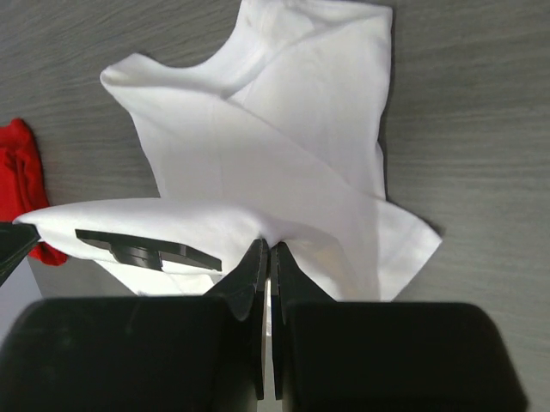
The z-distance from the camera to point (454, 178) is 209 millimeters.
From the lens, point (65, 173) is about 465 millimeters away.
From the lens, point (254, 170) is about 289 millimeters away.
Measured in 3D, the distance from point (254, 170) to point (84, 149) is 259 millimeters.
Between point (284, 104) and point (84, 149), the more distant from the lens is point (84, 149).
